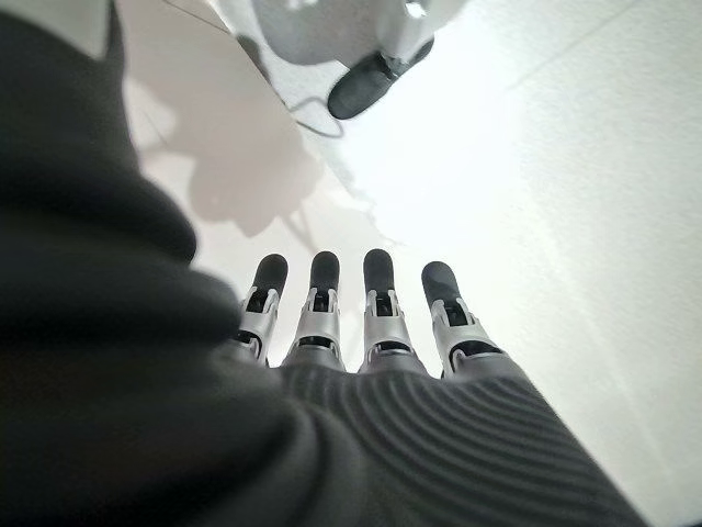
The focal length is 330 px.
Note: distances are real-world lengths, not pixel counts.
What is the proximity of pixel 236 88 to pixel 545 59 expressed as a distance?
0.46m

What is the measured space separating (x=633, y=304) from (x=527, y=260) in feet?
0.76

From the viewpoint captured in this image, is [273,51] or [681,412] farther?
[681,412]

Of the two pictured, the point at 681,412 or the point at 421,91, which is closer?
the point at 421,91

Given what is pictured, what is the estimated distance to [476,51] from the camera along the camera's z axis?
1.591 ft

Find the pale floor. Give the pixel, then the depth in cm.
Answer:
(570,165), 53.3 cm

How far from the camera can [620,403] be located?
715mm

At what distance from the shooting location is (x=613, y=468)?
0.80 metres

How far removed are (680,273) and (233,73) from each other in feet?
2.69

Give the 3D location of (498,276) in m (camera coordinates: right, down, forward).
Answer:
(0.336, 0.016, 0.627)

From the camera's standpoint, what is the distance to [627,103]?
0.49 m

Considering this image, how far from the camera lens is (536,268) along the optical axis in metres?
0.61

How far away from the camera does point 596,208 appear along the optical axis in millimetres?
555

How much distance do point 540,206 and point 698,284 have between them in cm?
35.2

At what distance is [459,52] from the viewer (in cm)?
48.8

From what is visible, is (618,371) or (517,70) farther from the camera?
(618,371)

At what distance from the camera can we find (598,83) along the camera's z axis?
1.581ft

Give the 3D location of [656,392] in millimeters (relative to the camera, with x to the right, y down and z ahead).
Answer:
(723, 271, 694)
